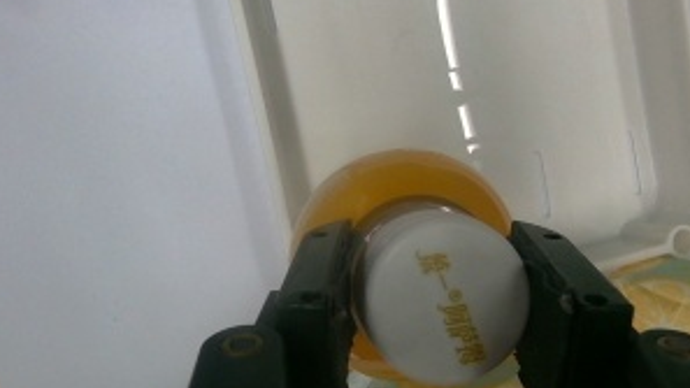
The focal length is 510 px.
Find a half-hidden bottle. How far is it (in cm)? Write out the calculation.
Position in the image: (442, 300)
Edge pixels: (444, 205), (444, 384)
Apparent span = 384 − 205 = 179 px
Physical span ≈ 3.2 cm
Distance = focal length × physical span / apparent span = 510 × 3.2 / 179 = 9.1 cm
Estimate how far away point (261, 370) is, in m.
0.066
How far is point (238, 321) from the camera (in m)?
0.247
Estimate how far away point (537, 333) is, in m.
0.087
